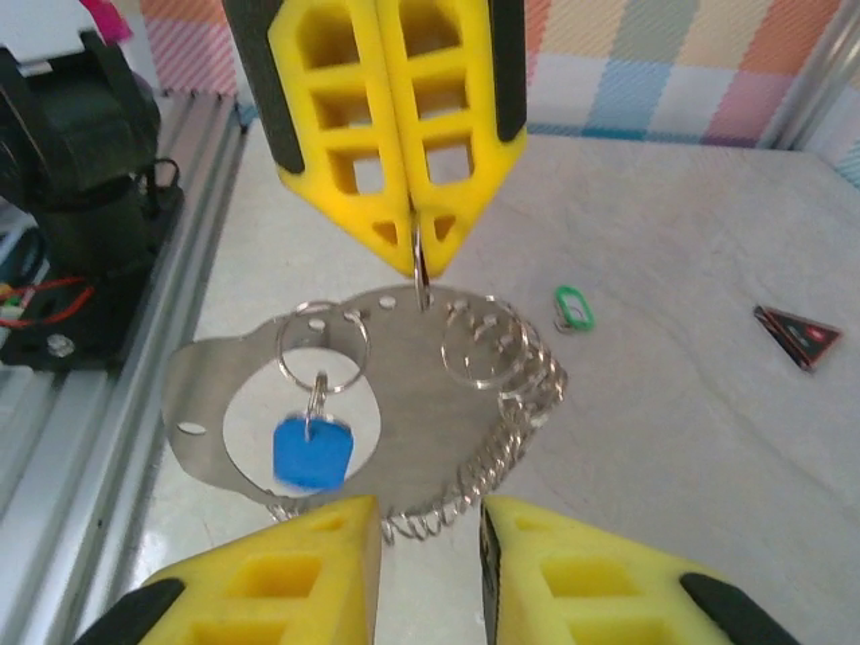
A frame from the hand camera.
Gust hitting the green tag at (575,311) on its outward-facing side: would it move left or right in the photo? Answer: left
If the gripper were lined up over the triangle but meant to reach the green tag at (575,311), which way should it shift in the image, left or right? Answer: left
